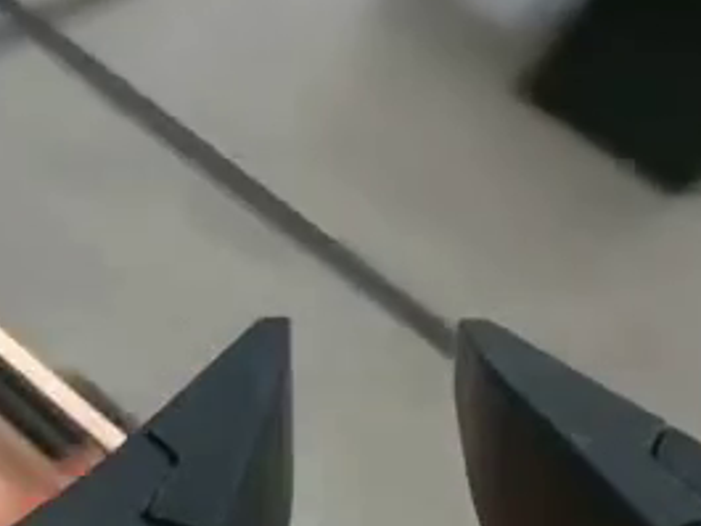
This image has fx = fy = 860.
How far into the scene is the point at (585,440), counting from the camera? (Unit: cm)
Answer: 7.5
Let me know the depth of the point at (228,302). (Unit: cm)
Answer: 173.8
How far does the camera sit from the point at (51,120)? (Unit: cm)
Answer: 183.0
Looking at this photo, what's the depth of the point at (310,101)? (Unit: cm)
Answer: 223.2
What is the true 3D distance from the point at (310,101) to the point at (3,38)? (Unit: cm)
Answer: 76.4
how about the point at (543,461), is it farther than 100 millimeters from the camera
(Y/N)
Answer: N
